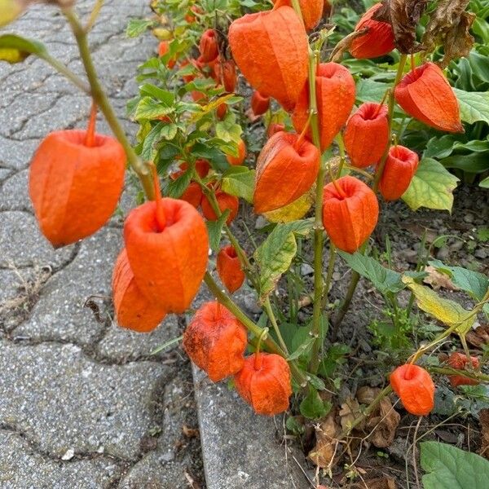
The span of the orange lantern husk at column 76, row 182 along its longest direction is 2.4 inches.
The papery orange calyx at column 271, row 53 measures 2.1 inches across.
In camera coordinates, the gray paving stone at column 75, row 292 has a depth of 35.5 inches.
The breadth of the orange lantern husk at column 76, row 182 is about 1.7 inches.
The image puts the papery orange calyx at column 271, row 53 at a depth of 18.0 inches.
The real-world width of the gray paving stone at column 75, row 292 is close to 5.4 inches.
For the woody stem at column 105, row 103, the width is 0.2 inches.
